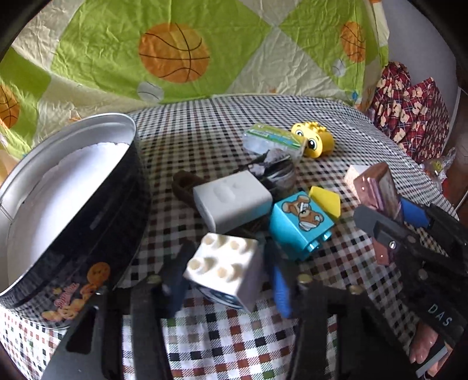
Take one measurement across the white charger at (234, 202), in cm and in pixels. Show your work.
True span ≈ 3.8 cm
Opposite edges: (223, 177), (244, 224)
Apparent span = √((244 - 223)² + (224 - 177)²) = 51 px
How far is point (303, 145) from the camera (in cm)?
20.3
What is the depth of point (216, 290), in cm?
7.7
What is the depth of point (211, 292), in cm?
8.3
